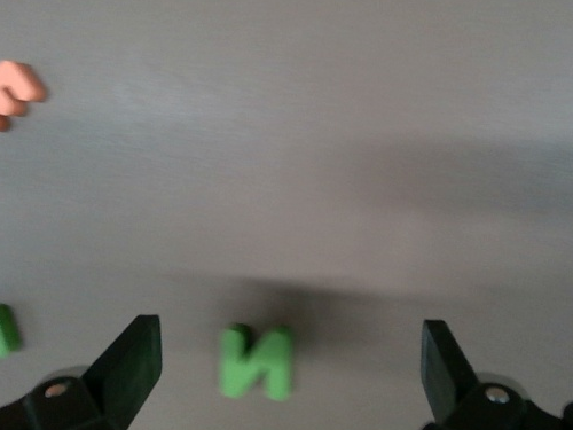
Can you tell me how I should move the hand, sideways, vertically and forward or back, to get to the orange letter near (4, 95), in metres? Approximately 0.134 m to the left, 0.093 m up and 0.044 m forward.
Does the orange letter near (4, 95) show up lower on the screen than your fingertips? No.
